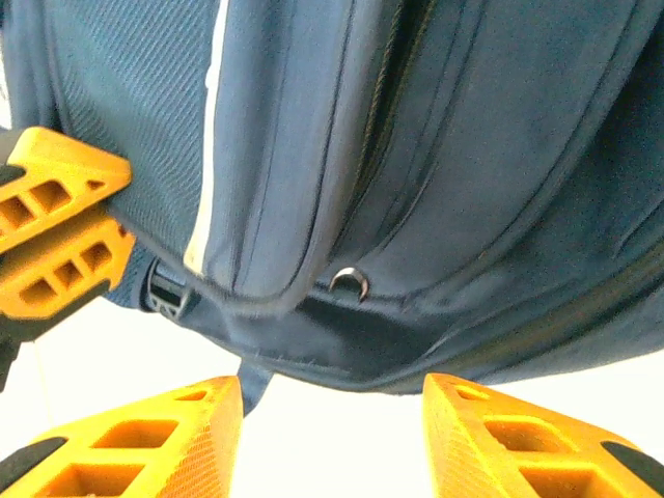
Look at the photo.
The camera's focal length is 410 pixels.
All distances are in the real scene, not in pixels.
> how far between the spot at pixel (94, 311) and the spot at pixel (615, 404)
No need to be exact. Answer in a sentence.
The Euclidean distance from the spot at pixel (94, 311) to the spot at pixel (615, 404) measures 35 cm.
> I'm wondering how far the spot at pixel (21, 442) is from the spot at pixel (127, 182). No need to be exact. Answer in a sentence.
The distance separating the spot at pixel (127, 182) and the spot at pixel (21, 442) is roughly 38 cm.
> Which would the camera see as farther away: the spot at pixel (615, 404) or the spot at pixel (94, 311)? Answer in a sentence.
Measured from the camera, the farther of the spot at pixel (615, 404) and the spot at pixel (94, 311) is the spot at pixel (94, 311).
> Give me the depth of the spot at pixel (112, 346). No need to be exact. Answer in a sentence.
The photo places the spot at pixel (112, 346) at a depth of 32 cm.
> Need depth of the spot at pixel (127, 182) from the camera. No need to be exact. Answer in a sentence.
The z-distance from the camera to the spot at pixel (127, 182) is 15 cm.
